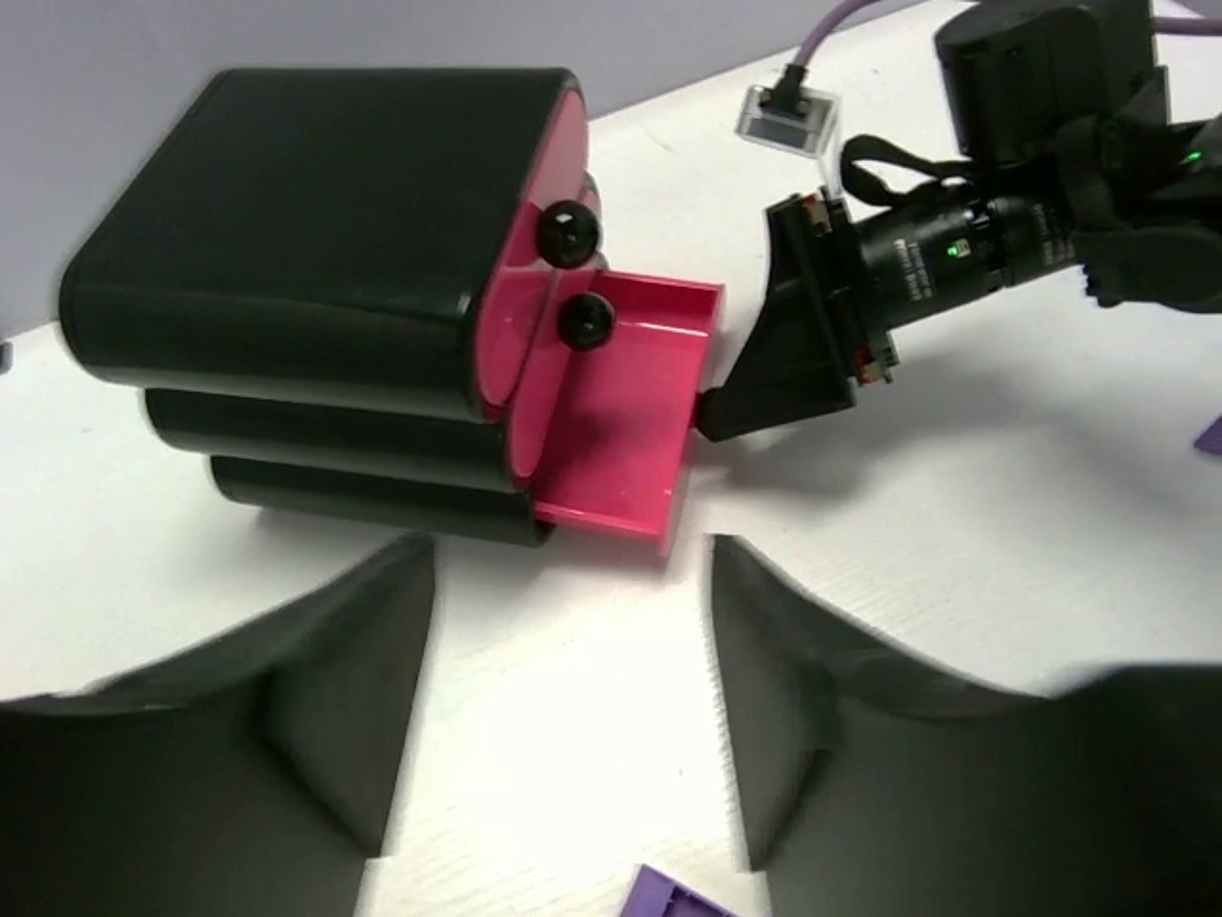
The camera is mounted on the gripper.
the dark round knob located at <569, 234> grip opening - 28 mm.
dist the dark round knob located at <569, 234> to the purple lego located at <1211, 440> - 361 mm.
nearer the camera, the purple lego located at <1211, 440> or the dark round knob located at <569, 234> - The dark round knob.
